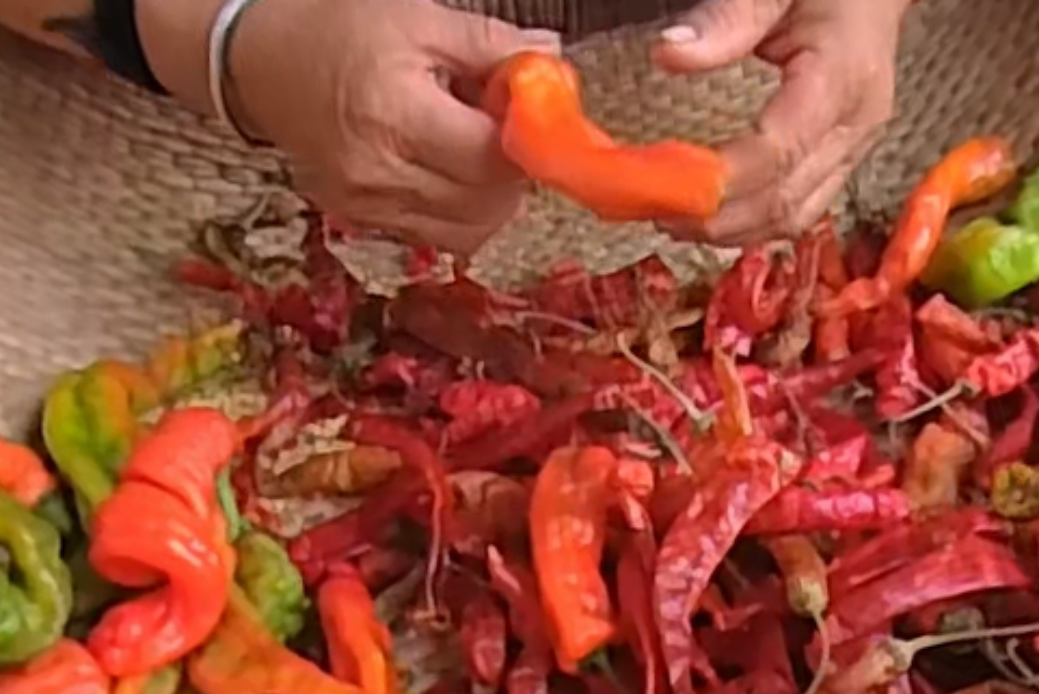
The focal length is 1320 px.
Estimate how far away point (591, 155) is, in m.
0.396
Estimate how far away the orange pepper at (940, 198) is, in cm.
57.9
